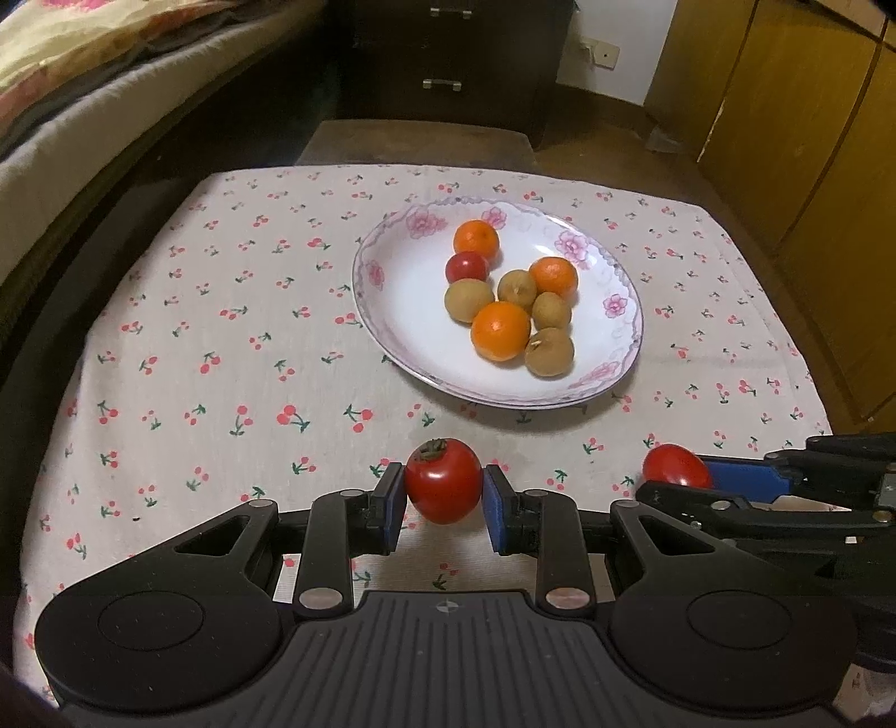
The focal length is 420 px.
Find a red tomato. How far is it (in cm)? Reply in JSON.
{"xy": [443, 474], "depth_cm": 14.3}
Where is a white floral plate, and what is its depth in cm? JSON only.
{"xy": [399, 281], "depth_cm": 27.0}
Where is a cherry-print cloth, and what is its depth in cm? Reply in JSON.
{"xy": [231, 377], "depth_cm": 22.6}
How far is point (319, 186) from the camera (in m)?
0.353
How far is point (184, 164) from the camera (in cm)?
32.7
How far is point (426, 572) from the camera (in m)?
0.184
